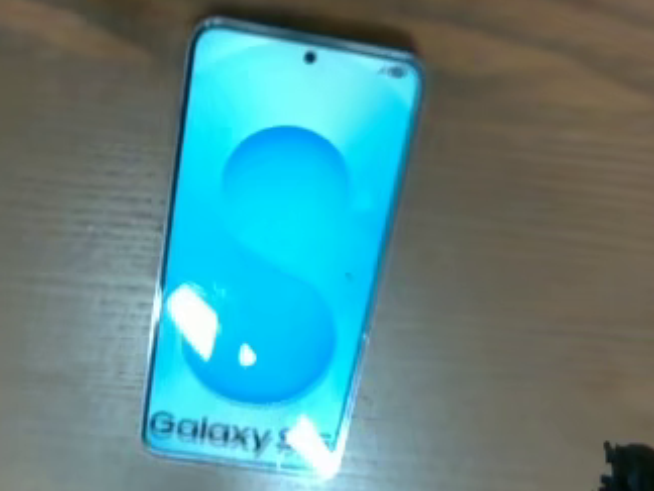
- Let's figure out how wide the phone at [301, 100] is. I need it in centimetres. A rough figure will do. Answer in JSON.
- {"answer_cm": 7}
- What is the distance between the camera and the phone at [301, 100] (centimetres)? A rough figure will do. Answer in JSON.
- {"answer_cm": 19}
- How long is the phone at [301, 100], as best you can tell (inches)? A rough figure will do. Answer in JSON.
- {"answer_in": 6}
